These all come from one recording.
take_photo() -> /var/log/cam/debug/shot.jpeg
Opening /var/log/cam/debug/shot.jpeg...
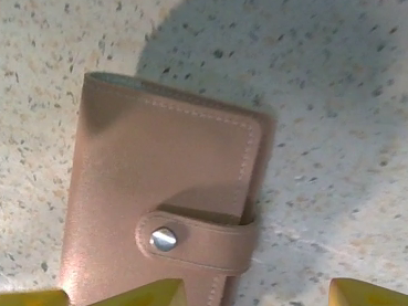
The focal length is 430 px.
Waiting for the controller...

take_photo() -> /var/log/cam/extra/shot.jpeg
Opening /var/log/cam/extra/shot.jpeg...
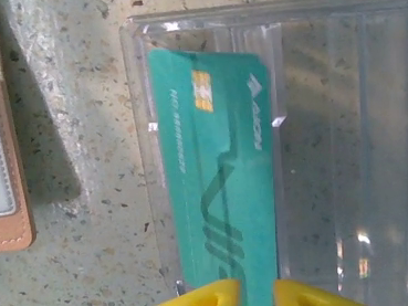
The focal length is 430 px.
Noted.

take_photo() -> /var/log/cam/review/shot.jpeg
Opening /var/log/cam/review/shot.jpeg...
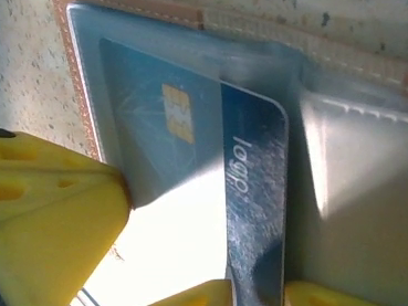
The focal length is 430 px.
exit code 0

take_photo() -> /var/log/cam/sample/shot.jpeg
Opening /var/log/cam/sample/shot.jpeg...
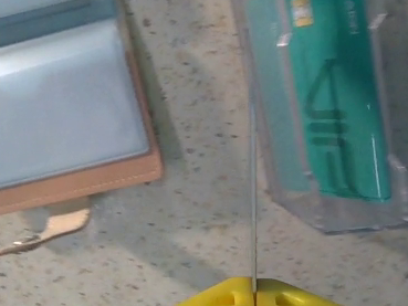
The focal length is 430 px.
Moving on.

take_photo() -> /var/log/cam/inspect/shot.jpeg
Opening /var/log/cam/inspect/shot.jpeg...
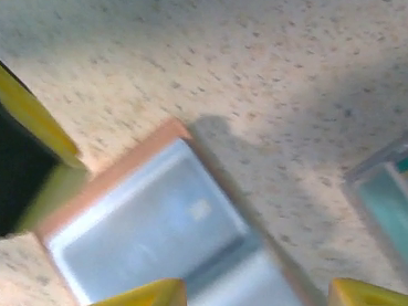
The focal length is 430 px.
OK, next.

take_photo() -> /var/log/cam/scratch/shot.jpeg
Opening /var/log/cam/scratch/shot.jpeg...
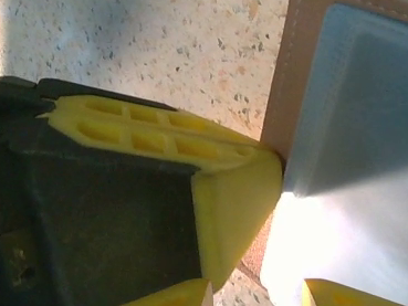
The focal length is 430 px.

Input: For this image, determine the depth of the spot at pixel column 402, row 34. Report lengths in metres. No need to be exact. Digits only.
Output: 0.09
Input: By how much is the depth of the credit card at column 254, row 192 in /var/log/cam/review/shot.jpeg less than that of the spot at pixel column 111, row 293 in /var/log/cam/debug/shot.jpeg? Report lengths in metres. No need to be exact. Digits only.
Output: 0.11
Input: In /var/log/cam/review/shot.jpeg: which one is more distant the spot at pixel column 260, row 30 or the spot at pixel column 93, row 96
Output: spot at pixel column 93, row 96
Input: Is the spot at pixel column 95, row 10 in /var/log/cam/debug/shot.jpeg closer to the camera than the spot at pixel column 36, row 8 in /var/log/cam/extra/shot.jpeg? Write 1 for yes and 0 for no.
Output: 0
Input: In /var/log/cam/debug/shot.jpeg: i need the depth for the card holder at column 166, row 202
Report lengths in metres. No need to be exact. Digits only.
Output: 0.17
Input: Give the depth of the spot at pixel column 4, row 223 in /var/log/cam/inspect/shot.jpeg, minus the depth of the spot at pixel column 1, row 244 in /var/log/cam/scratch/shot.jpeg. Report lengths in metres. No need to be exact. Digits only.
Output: 0.07
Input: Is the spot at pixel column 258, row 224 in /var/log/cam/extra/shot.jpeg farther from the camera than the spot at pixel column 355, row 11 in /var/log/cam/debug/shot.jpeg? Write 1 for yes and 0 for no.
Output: 0
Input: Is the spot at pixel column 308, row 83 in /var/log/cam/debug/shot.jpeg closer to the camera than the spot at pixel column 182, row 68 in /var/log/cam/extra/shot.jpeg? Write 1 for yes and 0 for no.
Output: 0
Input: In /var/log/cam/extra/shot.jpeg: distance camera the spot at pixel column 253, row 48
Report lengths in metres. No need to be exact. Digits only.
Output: 0.14
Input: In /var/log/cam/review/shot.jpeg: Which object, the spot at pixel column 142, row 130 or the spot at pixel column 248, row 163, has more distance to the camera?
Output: spot at pixel column 142, row 130
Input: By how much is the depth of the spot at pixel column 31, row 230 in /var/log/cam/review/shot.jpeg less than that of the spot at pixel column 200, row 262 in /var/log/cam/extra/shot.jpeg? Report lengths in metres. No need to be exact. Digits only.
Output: 0.05
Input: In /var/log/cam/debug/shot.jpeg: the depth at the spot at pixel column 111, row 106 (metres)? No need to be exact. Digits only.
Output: 0.17
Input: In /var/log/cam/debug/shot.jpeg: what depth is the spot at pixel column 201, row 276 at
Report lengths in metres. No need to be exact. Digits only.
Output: 0.18
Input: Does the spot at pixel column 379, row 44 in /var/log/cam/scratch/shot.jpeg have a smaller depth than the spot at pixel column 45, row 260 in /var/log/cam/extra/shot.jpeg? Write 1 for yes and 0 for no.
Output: 1
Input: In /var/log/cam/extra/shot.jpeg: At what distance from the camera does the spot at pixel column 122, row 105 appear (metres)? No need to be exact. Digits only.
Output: 0.16
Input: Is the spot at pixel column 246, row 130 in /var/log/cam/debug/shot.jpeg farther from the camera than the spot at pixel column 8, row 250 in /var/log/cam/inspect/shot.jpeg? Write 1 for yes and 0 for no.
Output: 0
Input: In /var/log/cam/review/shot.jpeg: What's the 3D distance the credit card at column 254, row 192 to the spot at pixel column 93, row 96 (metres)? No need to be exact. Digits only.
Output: 0.06
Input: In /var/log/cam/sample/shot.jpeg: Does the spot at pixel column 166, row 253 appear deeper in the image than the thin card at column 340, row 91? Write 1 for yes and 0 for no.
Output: 1
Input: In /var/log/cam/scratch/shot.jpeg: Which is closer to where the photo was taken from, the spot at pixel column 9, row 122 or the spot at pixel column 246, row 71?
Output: spot at pixel column 9, row 122
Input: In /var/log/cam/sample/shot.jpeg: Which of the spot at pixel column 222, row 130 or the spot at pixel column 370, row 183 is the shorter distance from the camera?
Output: spot at pixel column 370, row 183
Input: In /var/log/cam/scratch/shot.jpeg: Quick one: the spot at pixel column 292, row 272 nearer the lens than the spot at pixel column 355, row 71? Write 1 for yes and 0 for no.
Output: 0
